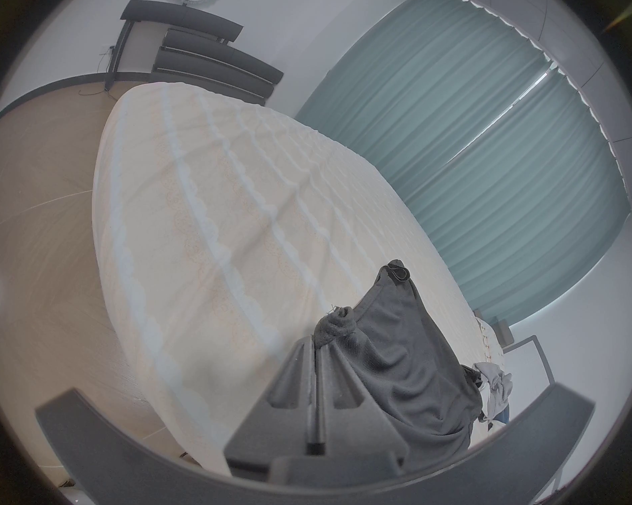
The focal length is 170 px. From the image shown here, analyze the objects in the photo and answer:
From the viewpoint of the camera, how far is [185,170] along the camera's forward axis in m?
0.151

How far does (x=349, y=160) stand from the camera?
70.9cm

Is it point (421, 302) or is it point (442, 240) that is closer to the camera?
point (421, 302)

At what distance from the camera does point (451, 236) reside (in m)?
1.287

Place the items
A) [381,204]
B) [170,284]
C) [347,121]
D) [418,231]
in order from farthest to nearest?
[347,121], [418,231], [381,204], [170,284]

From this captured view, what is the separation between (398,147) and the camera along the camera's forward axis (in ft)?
4.416

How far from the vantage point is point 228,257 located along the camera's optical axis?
0.461ft

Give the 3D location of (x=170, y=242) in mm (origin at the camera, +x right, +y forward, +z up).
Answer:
(-117, 113, 8)

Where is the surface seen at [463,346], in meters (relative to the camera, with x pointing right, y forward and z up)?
(0.526, 0.455, -0.338)

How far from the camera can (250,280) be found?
0.145 metres

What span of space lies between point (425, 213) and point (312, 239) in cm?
155.1

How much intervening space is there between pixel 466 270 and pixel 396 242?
55.06 inches

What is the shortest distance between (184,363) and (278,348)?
0.071 metres

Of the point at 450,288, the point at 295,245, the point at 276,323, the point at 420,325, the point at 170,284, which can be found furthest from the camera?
the point at 450,288

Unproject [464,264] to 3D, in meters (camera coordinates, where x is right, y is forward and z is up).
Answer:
(1.336, 1.267, -0.109)

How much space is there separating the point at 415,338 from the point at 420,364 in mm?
44

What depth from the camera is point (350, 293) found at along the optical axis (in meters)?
0.220

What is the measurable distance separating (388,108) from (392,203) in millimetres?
1253

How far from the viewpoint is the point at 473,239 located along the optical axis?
3.867ft

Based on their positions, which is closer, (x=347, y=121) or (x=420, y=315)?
(x=420, y=315)

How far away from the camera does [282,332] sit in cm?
13.8

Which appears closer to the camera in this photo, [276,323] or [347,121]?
[276,323]

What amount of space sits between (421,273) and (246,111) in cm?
64.7
